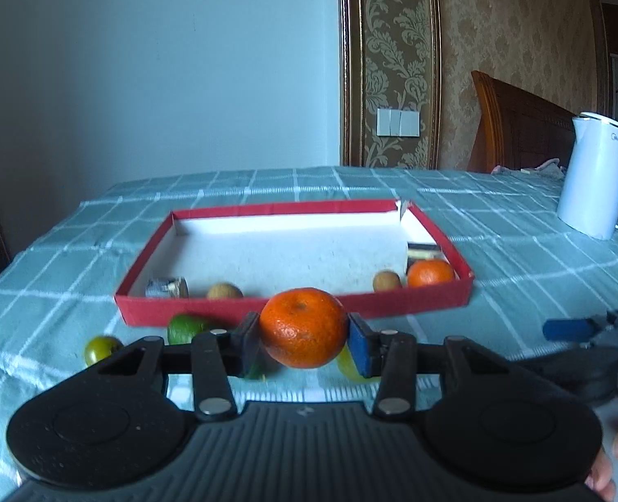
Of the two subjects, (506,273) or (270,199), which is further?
(270,199)

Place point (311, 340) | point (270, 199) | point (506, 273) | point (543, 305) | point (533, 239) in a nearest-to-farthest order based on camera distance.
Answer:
point (311, 340), point (543, 305), point (506, 273), point (533, 239), point (270, 199)

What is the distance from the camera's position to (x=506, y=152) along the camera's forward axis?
1.04 m

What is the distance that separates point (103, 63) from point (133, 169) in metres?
0.35

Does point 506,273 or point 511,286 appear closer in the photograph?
point 511,286

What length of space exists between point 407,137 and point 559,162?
3.585 ft

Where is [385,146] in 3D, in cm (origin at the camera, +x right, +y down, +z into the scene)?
(25.1, -34.0, 93.8)

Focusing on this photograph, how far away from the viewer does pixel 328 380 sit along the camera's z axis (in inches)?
7.64

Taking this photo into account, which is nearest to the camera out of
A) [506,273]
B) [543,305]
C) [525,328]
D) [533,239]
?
[525,328]

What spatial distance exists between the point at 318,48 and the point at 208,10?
0.36 m

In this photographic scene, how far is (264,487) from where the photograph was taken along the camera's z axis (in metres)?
0.04

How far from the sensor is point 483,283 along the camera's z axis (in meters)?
0.29

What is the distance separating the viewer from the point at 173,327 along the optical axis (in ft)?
0.65

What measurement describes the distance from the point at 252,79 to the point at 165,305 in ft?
2.59

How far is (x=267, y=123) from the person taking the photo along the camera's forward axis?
0.86m

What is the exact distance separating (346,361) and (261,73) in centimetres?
85.3

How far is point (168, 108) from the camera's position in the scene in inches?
29.20

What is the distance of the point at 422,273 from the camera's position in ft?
0.82

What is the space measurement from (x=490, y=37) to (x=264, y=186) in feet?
4.15

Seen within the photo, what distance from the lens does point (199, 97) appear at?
29.85 inches

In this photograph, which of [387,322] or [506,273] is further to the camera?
[506,273]

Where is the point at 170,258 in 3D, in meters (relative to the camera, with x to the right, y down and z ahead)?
(-0.159, 0.009, 0.327)

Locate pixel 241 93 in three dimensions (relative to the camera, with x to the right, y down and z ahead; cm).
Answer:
(-19.7, -46.1, 79.2)
